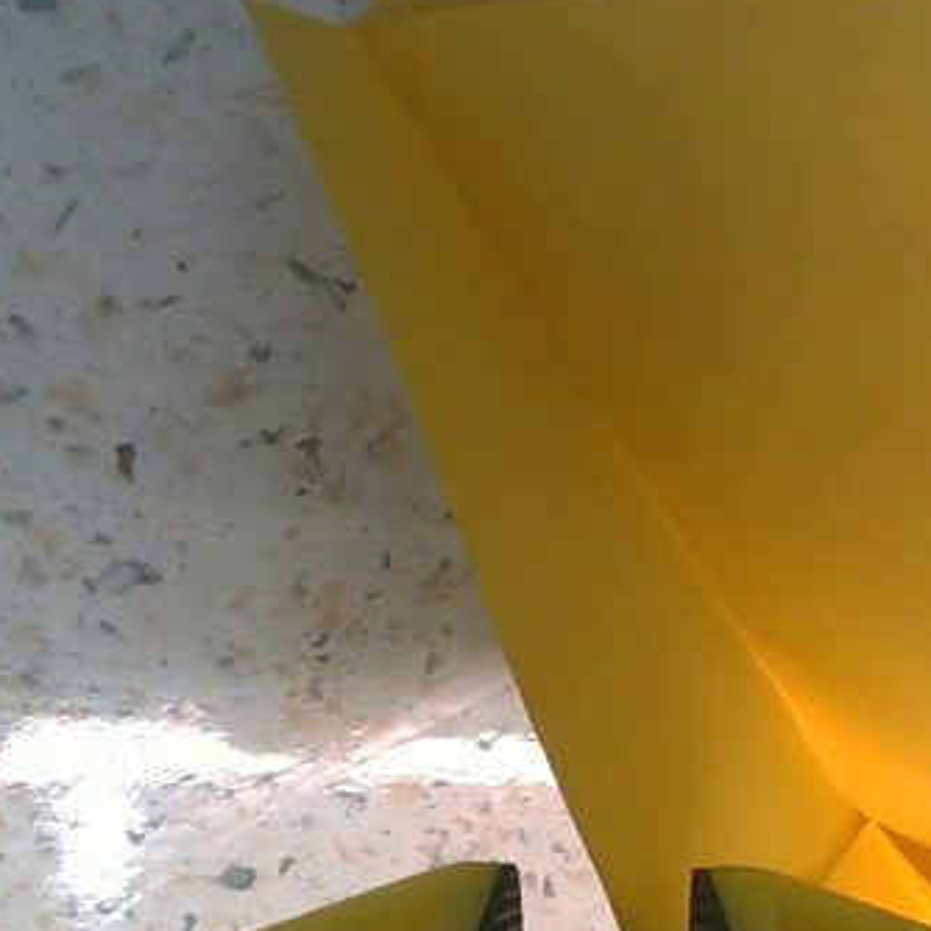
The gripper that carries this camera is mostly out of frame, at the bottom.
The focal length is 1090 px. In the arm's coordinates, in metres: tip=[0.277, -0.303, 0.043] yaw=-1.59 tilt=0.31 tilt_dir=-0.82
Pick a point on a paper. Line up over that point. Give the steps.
Paper: pixel (848, 288)
Spot straight below the gripper: (596, 890)
Offset right in the picture ≈ 0.021 m
Offset up in the picture ≈ 0.051 m
Picture right, in the arm's axes = (cos(yaw), sin(yaw)) = (cos(-1.59), sin(-1.59)) = (-0.019, -1.000)
Picture up, in the arm's axes = (-sin(yaw), cos(yaw)) = (1.000, -0.019)
Move = offset right * picture right + offset up * picture up = 0.021 * (-0.019, -1.000) + 0.051 * (1.000, -0.019) = (0.051, -0.022) m
Goal = tip + move = (0.277, -0.303) + (0.051, -0.022) = (0.328, -0.325) m
Length of the move = sqrt(0.051^2 + (-0.022)^2) = 0.056 m
Already lined up (within 0.02 m)? 0.056 >= 0.02, so no
